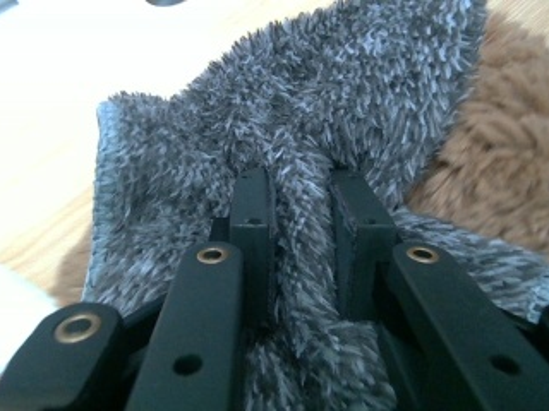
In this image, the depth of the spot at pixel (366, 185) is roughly 100mm.
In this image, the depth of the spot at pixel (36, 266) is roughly 215mm.
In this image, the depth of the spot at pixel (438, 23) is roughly 124mm.
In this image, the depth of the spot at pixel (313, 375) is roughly 77mm.
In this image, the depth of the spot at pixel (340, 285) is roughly 90mm.
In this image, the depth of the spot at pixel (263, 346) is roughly 85mm.
